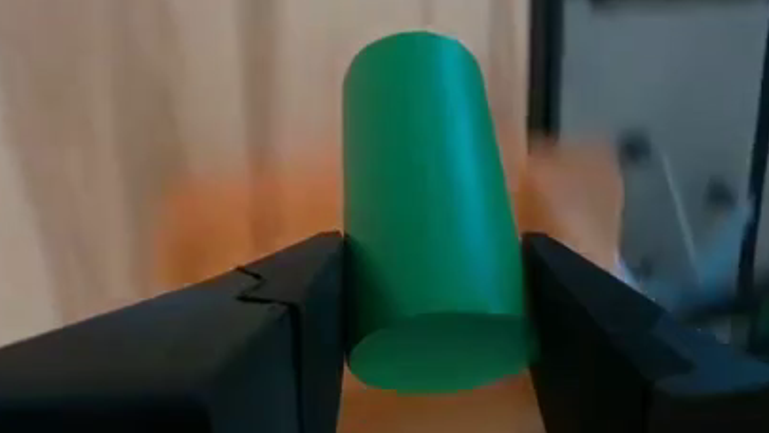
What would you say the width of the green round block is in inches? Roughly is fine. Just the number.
1
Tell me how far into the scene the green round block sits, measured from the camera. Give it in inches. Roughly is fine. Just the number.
3
